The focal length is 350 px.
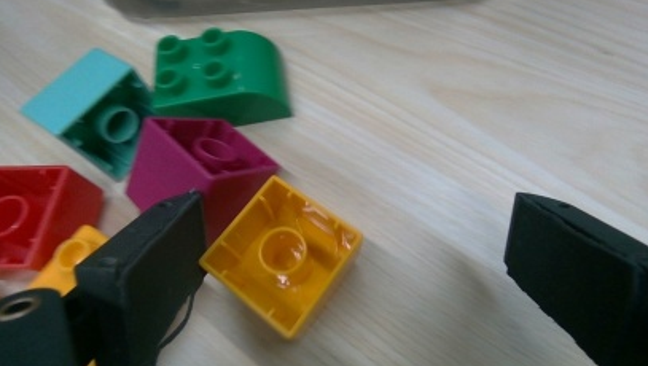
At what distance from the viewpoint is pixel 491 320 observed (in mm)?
102

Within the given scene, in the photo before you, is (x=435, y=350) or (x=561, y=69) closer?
(x=435, y=350)

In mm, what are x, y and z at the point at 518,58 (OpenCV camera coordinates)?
(83, -53, 146)

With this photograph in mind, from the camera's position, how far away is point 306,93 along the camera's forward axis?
5.67 inches

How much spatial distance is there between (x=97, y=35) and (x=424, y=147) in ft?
0.536

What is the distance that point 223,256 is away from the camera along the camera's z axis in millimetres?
87

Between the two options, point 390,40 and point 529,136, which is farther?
point 390,40

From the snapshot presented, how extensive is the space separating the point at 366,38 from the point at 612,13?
0.364 feet

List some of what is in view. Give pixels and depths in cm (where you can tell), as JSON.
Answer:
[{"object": "magenta brick", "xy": [199, 163]}, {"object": "red brick", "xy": [32, 210], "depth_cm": 10.5}, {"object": "wooden table", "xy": [481, 94], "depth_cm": 13.9}, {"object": "green rounded brick", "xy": [217, 77], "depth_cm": 11.9}, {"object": "light blue brick", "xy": [91, 107], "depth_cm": 10.8}, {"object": "upside-down orange brick", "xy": [282, 255], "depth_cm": 10.1}]

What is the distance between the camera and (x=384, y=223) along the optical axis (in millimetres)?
117

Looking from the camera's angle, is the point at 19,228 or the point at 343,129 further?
the point at 343,129

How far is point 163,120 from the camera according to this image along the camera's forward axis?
0.351 ft

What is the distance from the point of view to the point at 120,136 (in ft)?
0.408

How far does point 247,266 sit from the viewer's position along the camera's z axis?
0.099m

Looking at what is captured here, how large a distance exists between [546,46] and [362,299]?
134mm

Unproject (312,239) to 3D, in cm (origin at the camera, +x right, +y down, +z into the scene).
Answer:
(-0.3, 1.7, 10.5)

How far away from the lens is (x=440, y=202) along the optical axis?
120mm

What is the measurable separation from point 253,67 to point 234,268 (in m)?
0.073
